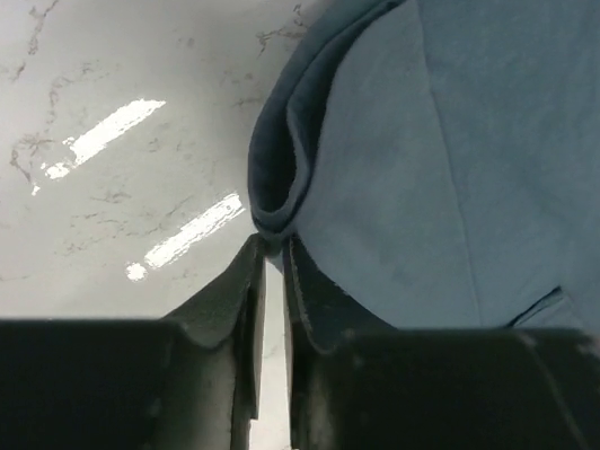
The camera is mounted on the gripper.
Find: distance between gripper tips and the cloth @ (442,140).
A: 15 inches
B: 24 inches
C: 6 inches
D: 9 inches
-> C
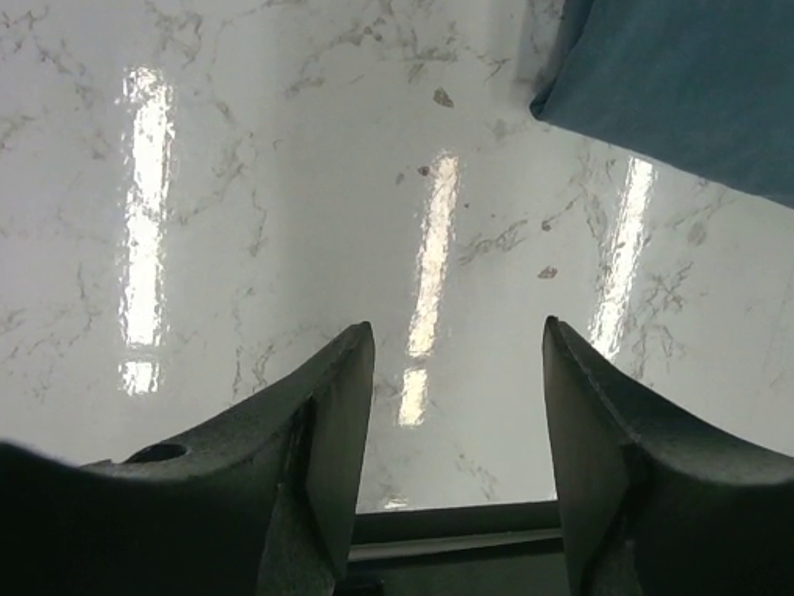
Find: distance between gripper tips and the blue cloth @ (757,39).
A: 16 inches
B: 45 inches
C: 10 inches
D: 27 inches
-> C
